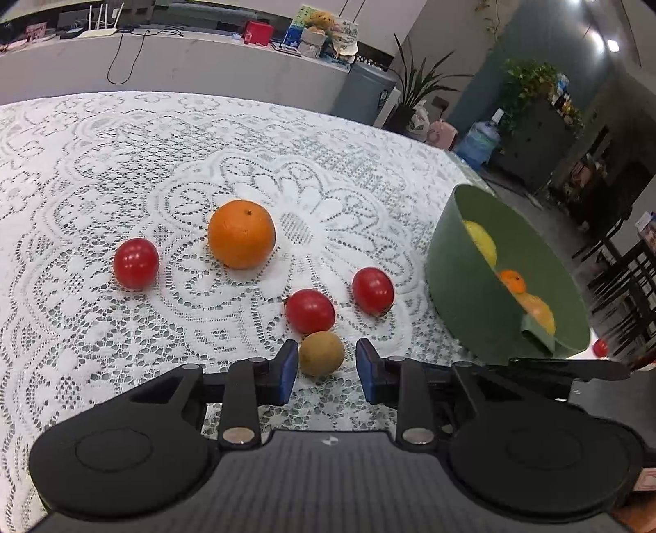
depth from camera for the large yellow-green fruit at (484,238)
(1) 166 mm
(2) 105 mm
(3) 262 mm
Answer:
3
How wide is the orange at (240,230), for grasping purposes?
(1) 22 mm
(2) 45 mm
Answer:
2
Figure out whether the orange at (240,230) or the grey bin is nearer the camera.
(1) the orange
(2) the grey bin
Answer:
1
